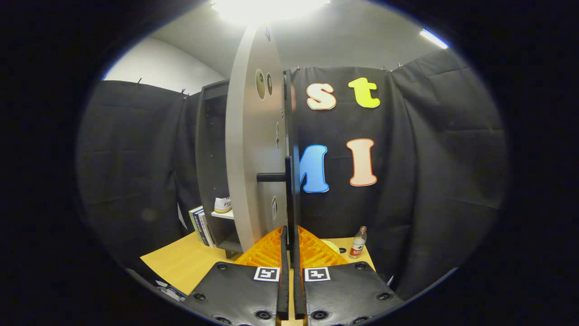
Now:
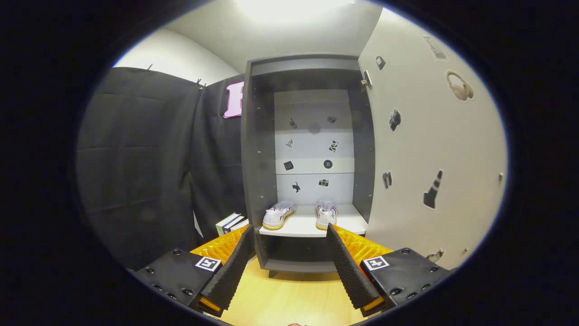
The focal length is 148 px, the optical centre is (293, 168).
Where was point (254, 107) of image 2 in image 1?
[207, 123]
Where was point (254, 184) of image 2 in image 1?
[207, 179]
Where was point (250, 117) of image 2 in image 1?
[203, 131]
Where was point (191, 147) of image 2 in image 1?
[176, 150]
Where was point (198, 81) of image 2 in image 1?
[182, 91]
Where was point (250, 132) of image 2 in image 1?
[203, 142]
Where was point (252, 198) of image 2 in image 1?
[204, 189]
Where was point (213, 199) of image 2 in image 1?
[193, 193]
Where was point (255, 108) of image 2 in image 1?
[208, 124]
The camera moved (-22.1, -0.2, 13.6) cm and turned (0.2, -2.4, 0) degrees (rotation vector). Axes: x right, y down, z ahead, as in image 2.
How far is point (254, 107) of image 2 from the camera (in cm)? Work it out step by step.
Same point in image 1: (207, 123)
Lens distortion: too large to triangulate
Estimated depth ≈ 41.2 cm
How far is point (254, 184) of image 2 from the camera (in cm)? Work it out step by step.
Same point in image 1: (207, 179)
Lens distortion: too large to triangulate
Estimated depth ≈ 42.2 cm
